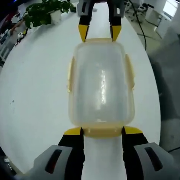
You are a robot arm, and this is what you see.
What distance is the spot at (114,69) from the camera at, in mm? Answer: Roughly 199 mm
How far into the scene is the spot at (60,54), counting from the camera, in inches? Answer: Roughly 10.6 in
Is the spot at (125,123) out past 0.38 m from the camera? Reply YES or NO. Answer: NO
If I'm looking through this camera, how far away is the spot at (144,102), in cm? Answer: Roughly 18.5 cm
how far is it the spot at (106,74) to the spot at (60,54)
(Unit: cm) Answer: Roughly 19.3 cm
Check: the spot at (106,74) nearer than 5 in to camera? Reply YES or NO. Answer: NO
